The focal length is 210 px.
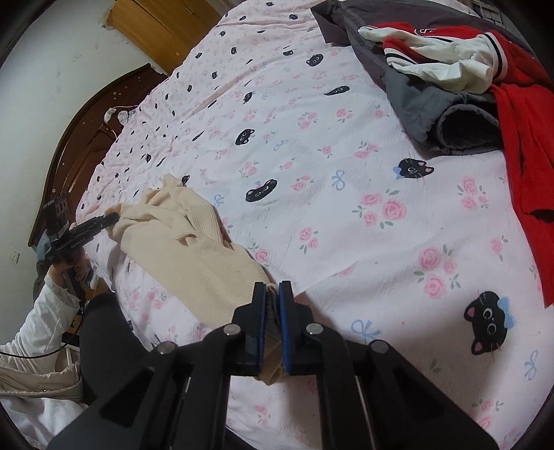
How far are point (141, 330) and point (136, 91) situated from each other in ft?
6.04

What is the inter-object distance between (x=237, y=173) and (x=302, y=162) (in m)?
0.08

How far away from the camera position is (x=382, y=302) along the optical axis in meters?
0.10

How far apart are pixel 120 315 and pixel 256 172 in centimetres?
41.1

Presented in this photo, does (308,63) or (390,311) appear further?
(308,63)

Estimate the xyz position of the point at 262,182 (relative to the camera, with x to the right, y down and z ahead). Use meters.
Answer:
(-0.008, -0.048, 0.201)

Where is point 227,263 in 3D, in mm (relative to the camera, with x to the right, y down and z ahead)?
(-34, 24, 162)

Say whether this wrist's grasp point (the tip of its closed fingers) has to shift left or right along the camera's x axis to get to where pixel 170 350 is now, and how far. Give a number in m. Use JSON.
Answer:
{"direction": "left", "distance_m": 0.039}

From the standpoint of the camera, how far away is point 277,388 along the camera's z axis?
0.380ft

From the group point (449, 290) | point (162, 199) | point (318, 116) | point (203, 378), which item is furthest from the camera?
point (162, 199)

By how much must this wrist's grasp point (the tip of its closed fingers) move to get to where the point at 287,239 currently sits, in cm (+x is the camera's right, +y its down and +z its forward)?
(1.1, -3.1, 3.0)

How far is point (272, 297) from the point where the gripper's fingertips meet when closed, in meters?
0.007

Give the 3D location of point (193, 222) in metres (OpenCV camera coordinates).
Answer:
(-0.077, -0.010, 0.198)

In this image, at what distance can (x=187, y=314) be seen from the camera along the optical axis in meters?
0.17

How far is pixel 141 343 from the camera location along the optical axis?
1.027 ft

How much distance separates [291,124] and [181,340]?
0.26 meters

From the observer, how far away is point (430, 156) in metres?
0.12

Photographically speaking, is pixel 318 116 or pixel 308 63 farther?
pixel 308 63

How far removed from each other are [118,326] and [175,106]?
0.88m

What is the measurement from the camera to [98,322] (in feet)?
0.99

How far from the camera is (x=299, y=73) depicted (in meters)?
0.29

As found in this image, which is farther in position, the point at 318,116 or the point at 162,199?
the point at 162,199

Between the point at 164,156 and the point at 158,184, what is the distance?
0.15m

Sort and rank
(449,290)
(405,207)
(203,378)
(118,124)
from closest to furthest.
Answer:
(203,378), (449,290), (405,207), (118,124)

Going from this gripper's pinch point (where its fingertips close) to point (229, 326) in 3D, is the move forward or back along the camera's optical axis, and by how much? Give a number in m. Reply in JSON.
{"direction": "back", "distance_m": 0.048}

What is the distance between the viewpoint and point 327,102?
0.21 meters

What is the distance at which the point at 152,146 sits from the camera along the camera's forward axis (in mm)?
672
